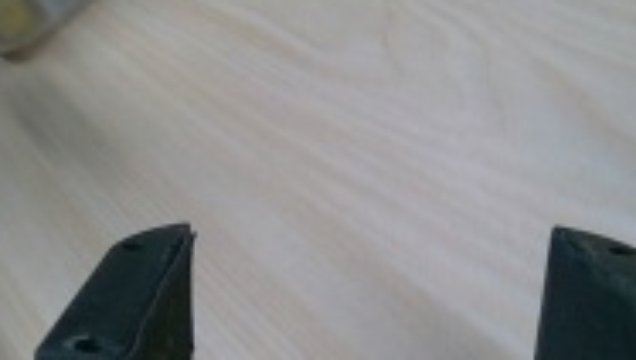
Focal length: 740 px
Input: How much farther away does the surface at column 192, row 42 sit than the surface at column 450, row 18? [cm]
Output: About 4.5 centimetres further away.
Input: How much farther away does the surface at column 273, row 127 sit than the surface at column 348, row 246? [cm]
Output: About 3.8 centimetres further away.
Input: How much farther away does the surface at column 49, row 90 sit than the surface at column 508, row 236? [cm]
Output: About 11.7 centimetres further away.
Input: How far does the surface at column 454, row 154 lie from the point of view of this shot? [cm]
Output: Roughly 20.0 centimetres.
